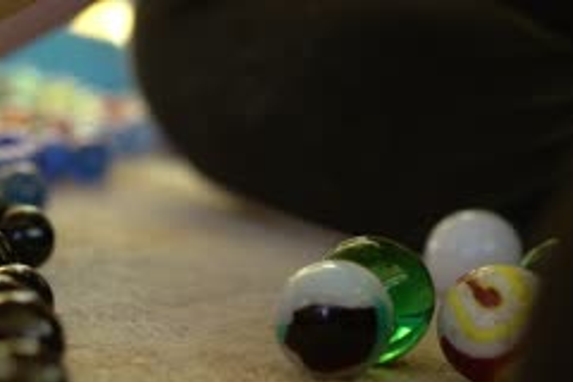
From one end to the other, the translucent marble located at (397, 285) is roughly 18 millimeters.
